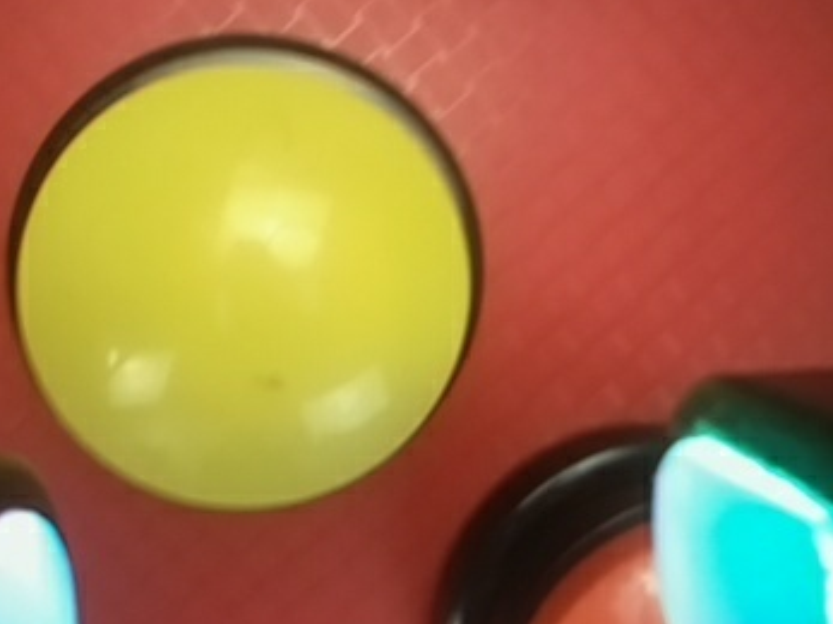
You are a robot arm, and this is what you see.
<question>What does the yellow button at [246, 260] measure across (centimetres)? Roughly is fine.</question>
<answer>Approximately 7 cm.</answer>
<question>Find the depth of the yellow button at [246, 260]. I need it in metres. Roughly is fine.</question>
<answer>Approximately 0.12 m.</answer>
